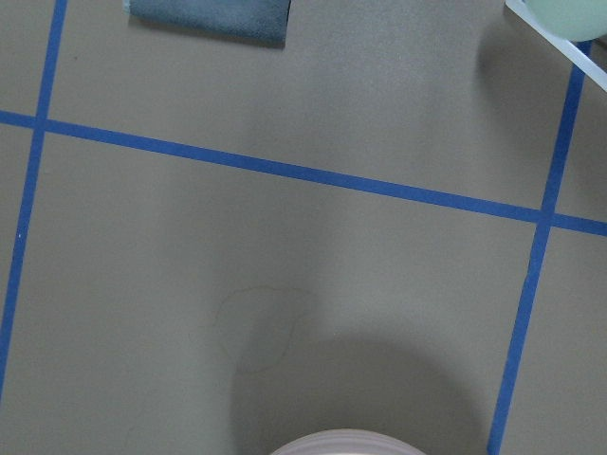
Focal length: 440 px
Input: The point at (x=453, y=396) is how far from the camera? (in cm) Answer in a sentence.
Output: From where the picture was taken, the point at (x=453, y=396) is about 33.1 cm away.
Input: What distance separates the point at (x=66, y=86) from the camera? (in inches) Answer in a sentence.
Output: Seen from the camera, the point at (x=66, y=86) lies at a depth of 13.7 in.
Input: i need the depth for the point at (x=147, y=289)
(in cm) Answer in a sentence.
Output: The distance from the camera to the point at (x=147, y=289) is 34.9 cm.
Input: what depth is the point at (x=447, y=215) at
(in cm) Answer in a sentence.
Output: The camera sees the point at (x=447, y=215) at a depth of 32.7 cm.
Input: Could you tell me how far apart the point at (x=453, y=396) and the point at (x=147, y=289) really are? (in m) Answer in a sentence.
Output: The direct distance between the point at (x=453, y=396) and the point at (x=147, y=289) works out to 0.251 m.
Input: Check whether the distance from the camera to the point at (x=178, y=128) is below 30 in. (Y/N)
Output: Y
